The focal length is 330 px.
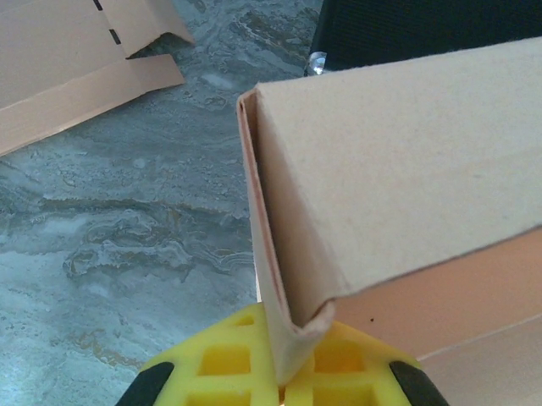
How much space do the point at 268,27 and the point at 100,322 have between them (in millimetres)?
333

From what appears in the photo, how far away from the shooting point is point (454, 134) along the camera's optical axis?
0.207ft

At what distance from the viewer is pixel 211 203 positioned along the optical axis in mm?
300

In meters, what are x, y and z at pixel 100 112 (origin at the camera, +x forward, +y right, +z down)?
(0.303, -0.160, -0.084)

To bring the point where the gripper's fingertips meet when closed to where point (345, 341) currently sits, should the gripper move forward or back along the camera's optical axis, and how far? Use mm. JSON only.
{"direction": "back", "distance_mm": 23}

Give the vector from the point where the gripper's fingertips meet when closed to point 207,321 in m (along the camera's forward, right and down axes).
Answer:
(0.178, -0.057, 0.062)

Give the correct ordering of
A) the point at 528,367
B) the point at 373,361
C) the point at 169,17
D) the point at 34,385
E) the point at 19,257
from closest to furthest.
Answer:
the point at 373,361 < the point at 528,367 < the point at 34,385 < the point at 19,257 < the point at 169,17

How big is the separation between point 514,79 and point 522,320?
112 millimetres

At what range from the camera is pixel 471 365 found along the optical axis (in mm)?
128

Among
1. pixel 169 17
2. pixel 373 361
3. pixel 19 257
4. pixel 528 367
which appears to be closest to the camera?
pixel 373 361

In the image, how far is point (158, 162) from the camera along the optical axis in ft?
1.008

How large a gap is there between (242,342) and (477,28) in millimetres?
353

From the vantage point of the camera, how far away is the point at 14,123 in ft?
0.949

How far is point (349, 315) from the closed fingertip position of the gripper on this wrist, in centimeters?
4.9

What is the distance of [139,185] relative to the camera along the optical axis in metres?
0.299

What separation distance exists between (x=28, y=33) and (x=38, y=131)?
4.05 inches

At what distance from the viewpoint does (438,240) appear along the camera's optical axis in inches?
1.97

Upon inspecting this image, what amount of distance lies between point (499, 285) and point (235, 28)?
34.3 cm

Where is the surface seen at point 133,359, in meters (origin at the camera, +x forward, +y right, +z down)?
(0.258, -0.111, 0.123)

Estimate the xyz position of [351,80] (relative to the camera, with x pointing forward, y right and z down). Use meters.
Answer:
(0.071, 0.016, -0.026)

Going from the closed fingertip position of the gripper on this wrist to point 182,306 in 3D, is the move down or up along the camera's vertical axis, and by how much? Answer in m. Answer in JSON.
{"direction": "down", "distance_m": 0.050}

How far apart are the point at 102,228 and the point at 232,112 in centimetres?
16.1

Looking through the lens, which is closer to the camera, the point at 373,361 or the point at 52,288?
the point at 373,361

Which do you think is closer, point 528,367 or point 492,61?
point 492,61

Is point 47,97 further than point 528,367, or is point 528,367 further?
point 47,97

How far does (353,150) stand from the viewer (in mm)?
60

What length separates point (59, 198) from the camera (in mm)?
290
